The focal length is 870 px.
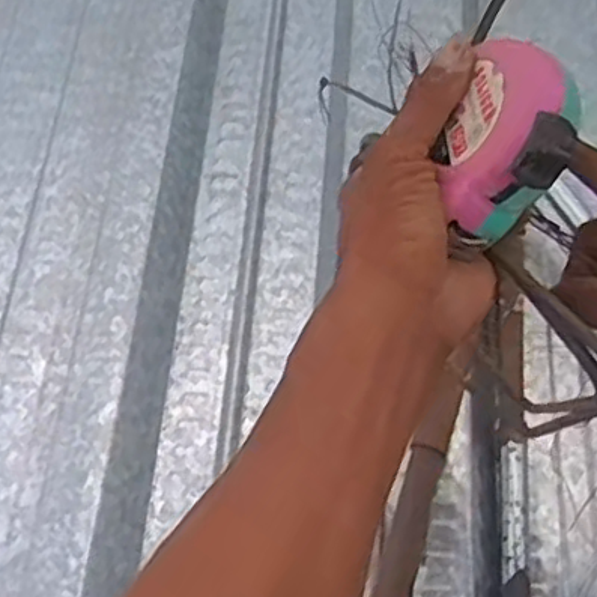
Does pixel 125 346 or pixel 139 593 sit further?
pixel 125 346

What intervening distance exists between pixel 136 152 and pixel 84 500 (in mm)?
382

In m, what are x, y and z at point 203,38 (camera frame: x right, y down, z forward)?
(-0.115, -0.318, 1.067)

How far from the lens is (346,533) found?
0.31 meters

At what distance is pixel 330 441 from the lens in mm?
319

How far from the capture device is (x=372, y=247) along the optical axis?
0.35m

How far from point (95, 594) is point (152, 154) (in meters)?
0.46

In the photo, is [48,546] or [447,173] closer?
[447,173]

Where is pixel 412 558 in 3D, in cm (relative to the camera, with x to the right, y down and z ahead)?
(9.5, 21.6, 72.0)

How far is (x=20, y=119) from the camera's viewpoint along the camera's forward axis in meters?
1.06

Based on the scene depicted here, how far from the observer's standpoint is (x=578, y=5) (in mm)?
1075

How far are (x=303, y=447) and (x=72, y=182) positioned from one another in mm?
697

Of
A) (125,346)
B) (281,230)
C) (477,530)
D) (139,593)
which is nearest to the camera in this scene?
(139,593)

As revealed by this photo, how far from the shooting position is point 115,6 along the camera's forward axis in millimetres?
1068

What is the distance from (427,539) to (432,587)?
3.8 centimetres

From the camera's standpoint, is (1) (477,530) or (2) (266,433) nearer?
(2) (266,433)

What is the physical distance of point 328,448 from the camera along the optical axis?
31.8cm

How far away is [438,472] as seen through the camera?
742 millimetres

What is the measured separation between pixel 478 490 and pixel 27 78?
0.74 m

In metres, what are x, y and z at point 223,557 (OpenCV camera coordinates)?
(-0.026, 0.092, 0.312)

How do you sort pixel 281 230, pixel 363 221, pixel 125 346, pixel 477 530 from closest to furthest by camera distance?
pixel 363 221 < pixel 477 530 < pixel 125 346 < pixel 281 230

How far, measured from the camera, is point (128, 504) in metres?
0.80

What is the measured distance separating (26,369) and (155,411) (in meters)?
0.13
